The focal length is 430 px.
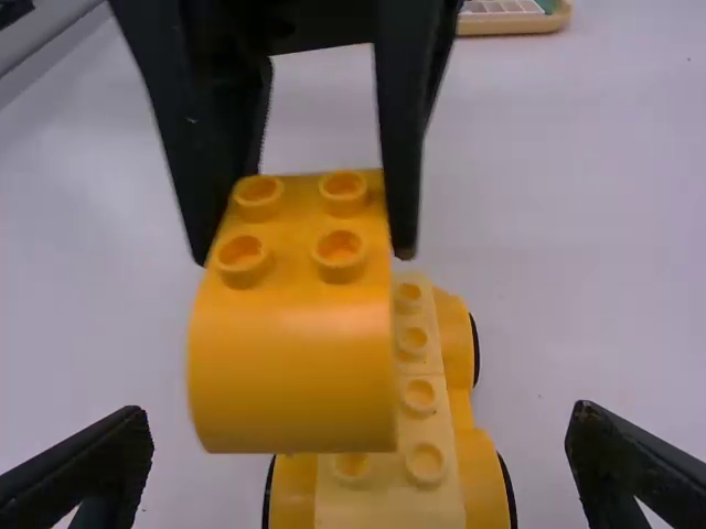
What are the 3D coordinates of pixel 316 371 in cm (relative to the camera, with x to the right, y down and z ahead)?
(-0.6, 1.5, 6.5)

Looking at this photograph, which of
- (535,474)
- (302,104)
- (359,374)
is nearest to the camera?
(359,374)

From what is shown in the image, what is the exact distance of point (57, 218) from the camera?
23.0 cm

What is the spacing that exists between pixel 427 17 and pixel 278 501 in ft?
0.35

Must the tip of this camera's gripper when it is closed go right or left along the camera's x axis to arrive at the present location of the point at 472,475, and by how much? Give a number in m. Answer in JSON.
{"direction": "right", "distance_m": 0.028}

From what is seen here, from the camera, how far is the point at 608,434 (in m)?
0.08

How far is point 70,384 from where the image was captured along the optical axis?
6.34 inches

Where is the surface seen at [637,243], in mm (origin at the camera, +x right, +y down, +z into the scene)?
(134, -13, 204)

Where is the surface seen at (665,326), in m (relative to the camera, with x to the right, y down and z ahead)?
(0.124, 0.023, 0.170)

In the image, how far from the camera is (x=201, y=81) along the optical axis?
3.13 inches

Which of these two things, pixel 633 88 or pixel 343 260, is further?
pixel 633 88

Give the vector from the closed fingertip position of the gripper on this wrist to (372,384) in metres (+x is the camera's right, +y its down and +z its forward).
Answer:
(0.002, -0.018, -0.031)

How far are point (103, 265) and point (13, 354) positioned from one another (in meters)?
0.05

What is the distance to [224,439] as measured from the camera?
71mm

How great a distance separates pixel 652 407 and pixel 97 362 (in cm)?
20.4

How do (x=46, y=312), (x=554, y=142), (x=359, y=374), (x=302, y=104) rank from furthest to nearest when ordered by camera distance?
(x=302, y=104) → (x=554, y=142) → (x=46, y=312) → (x=359, y=374)

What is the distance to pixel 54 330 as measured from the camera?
0.587ft

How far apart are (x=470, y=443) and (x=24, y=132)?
0.34m

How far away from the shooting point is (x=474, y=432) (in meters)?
0.11

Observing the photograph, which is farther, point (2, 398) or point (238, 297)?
point (2, 398)

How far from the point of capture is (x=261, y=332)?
6.6cm

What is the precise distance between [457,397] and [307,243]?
2.93 inches

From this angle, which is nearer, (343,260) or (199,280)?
(343,260)

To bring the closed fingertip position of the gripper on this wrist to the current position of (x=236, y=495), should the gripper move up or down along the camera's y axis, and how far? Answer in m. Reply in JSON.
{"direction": "down", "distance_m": 0.035}

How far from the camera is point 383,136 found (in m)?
0.08

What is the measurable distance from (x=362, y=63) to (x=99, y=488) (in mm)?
359

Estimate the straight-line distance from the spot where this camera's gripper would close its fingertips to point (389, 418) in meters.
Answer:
0.03
